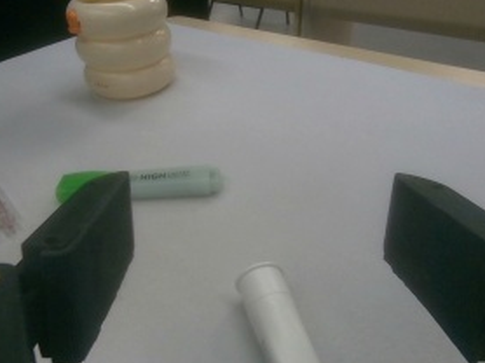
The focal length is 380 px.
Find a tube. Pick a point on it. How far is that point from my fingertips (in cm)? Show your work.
Where the fingertips would meet: pixel (254, 191), depth ≈ 11.2 cm
Tube: pixel (283, 327), depth ≈ 17.0 cm
Ahead = object depth - fingertip depth = 17.0 - 11.2 = 5.8 cm
Right of the fingertips ≈ 1.8 cm
Down from the fingertips ≈ 6.4 cm
Distance = √(ahead² + right² + down²) = √(5.8² + 1.8² + 6.4²) = 8.8 cm
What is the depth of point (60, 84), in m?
0.456
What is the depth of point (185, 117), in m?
0.377
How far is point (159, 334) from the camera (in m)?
0.197
